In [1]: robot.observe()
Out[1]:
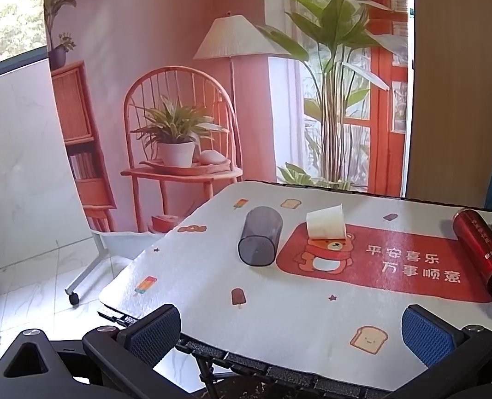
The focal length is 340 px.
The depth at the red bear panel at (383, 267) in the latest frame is 0.529 metres.
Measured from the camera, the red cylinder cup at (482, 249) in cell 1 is 0.450 metres away.
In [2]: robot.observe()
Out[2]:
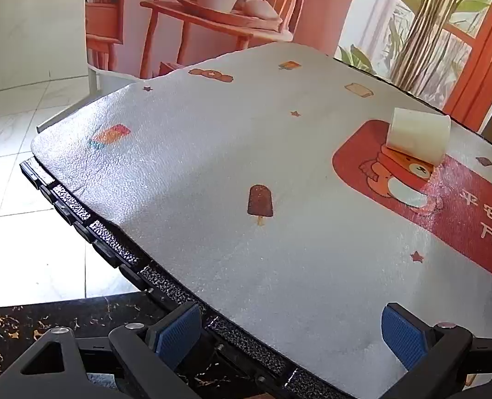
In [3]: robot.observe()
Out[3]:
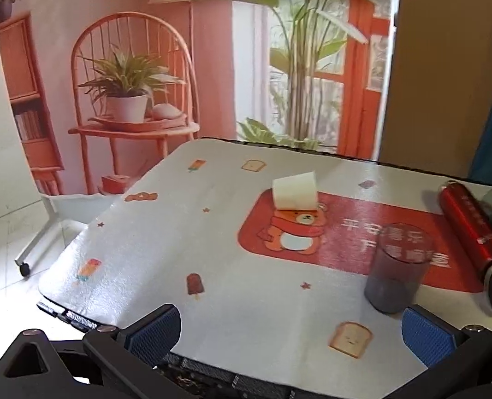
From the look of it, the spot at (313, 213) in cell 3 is 0.548 metres from the camera.
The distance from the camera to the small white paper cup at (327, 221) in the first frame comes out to 0.596 metres.
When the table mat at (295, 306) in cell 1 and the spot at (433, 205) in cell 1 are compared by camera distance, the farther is the spot at (433, 205) in cell 1.
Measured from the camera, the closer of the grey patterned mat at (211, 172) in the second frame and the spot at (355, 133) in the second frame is the grey patterned mat at (211, 172) in the second frame.
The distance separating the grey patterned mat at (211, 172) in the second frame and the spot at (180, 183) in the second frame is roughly 0.031 metres.
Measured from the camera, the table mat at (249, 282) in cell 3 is 0.428 metres away.
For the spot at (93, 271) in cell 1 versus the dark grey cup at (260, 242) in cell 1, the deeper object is the spot at (93, 271) in cell 1.
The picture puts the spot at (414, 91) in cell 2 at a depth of 0.699 metres.
